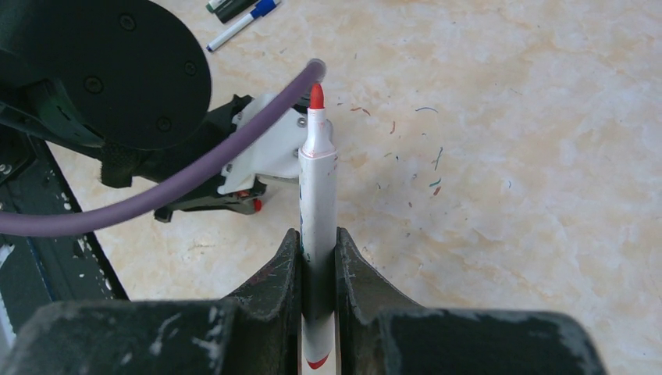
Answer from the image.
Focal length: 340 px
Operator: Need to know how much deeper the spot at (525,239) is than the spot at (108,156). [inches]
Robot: 4.2 inches.
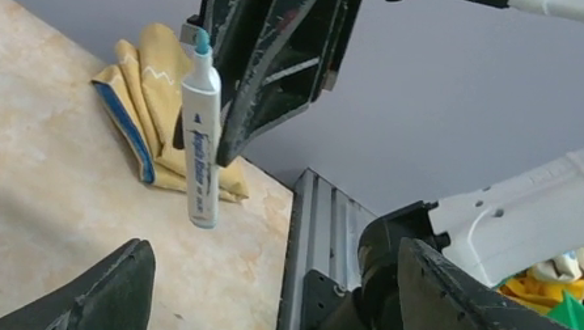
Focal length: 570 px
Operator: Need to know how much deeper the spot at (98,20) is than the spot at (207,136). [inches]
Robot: 19.3 inches.
